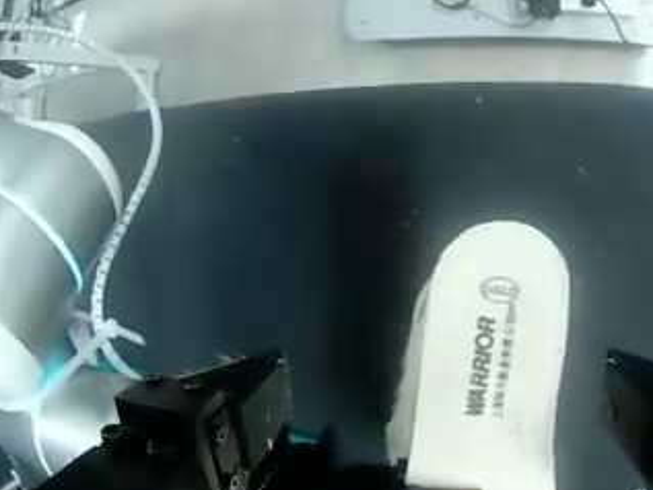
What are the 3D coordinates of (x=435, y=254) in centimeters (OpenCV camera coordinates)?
(9.0, 0.8, 35.1)

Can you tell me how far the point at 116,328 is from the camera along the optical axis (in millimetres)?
289

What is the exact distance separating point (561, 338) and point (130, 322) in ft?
1.803

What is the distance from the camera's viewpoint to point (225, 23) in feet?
3.970

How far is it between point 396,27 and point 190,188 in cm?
71.9

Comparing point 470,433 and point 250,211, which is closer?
point 470,433

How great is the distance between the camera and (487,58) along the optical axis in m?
0.911

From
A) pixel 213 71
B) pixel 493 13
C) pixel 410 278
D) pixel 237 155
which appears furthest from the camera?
pixel 213 71

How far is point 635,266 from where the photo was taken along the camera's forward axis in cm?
28.0

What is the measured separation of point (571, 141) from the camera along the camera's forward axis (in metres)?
0.283

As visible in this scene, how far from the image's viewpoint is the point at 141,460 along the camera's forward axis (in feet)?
0.229

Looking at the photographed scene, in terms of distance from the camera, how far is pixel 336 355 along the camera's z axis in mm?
420

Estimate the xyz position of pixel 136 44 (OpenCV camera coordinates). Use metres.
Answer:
(-0.756, -0.701, 1.400)

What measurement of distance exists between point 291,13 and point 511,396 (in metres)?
1.184

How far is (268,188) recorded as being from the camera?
40.7cm

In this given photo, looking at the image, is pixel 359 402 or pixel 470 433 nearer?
pixel 470 433
